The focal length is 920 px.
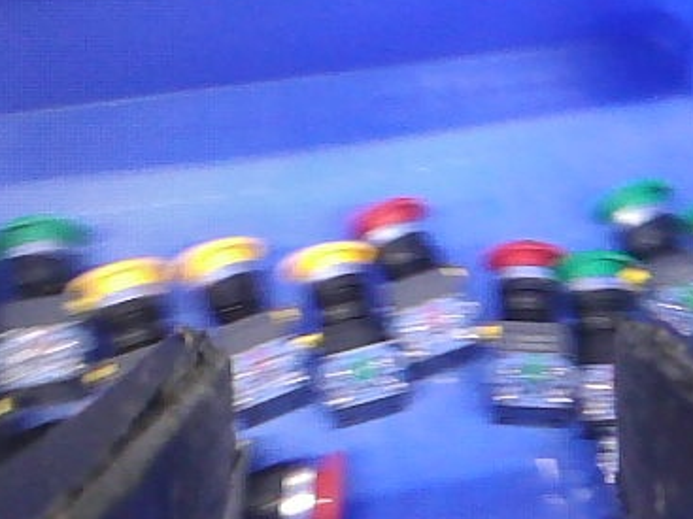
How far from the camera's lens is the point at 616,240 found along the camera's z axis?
436mm

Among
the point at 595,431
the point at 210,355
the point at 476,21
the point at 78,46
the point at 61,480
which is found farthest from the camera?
the point at 476,21

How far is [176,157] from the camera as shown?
1.542 ft

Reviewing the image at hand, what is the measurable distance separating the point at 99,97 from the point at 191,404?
39.6cm

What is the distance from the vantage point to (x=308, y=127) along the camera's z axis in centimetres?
47.9

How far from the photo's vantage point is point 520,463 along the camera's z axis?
40.4cm

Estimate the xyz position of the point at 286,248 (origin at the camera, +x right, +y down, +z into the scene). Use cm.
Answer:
(-2.9, -0.6, 44.9)

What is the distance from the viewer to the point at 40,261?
409mm

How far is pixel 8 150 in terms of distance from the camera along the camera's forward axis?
47.0cm

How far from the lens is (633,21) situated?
0.492 m

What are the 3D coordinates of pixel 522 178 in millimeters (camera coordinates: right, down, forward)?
(90, -41, 466)

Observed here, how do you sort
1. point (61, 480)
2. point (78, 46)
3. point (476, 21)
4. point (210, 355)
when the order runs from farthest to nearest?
point (476, 21) > point (78, 46) > point (210, 355) > point (61, 480)

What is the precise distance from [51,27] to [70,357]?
0.151 m

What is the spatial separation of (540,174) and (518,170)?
0.46 inches

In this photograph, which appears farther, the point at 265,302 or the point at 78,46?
the point at 78,46

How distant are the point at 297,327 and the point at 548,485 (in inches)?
5.06

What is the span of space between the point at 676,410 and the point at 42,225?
1.177ft

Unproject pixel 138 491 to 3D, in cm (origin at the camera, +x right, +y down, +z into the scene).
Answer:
(-2.0, 2.2, 9.5)

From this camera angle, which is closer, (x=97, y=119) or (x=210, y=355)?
(x=210, y=355)

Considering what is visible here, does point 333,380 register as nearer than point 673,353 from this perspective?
No

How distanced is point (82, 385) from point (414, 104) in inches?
8.46

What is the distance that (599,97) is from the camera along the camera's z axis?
1.602 feet

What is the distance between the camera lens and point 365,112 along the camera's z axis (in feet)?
1.586
